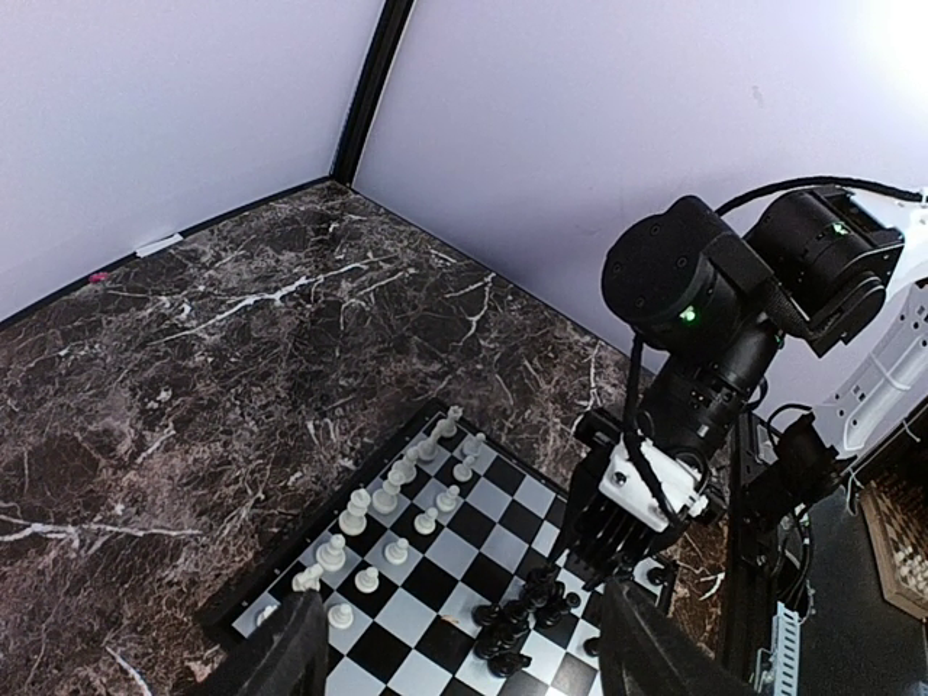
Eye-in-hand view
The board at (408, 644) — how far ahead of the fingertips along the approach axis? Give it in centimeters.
Depth-wise, along the approach, the board at (408, 644) lies in front of the fingers by 11.8 centimeters.
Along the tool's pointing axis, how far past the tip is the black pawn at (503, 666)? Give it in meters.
The fingertips would come level with the black pawn at (503, 666) after a forward move of 0.112 meters.
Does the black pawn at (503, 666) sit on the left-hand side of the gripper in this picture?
nope
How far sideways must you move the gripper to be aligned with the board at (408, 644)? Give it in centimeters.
Lining my fingers up with the board at (408, 644) takes a sideways move of 3.1 centimeters to the left.
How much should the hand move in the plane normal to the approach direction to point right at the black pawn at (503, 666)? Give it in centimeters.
The sideways and vertical offset from the gripper's axis to the black pawn at (503, 666) is 3.2 centimeters to the right and 22.0 centimeters down.
